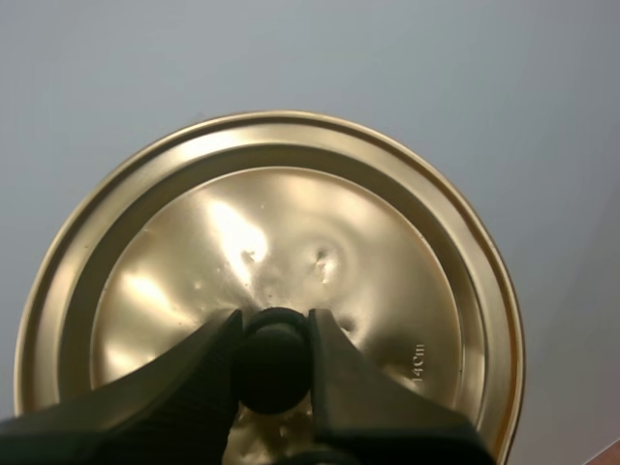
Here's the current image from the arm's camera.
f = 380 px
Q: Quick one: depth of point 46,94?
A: 301mm.
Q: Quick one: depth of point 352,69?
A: 311mm.
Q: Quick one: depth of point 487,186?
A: 341mm.
